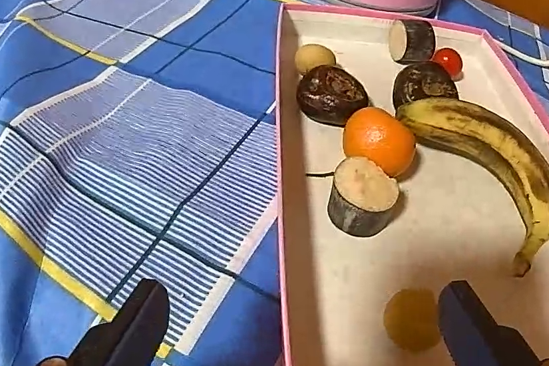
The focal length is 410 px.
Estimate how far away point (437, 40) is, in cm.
33.4
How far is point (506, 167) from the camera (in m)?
0.223
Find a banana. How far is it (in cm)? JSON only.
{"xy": [466, 130], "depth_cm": 22.0}
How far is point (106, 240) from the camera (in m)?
0.184
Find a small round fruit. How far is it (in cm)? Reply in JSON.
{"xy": [373, 136], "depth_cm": 20.7}
